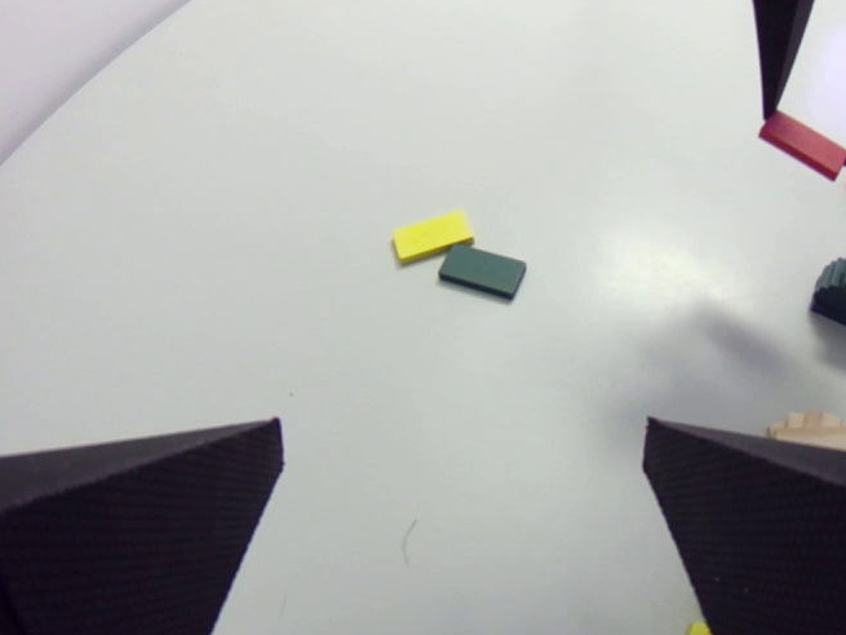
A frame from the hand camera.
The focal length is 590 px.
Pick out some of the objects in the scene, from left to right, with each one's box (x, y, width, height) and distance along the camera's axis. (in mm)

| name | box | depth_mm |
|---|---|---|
| yellow block | [393, 211, 81, 53] | 323 |
| dark green block | [439, 244, 88, 56] | 303 |
| red block | [759, 111, 87, 70] | 228 |

